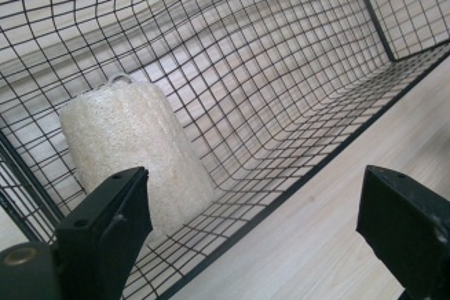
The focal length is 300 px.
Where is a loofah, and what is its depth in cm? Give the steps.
Position in the image: (136, 147)
Endpoints: (95, 90), (175, 231)
Span in the image = sqrt((175 - 95)**2 + (231 - 90)**2) = 162 px
Physical span ~ 7.7 cm
Depth = focal length * physical span / span in the image = 300 * 7.7 / 162 = 14.3 cm
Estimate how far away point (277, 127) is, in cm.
25.7
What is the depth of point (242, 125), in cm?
24.2
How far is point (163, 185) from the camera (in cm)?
14.3
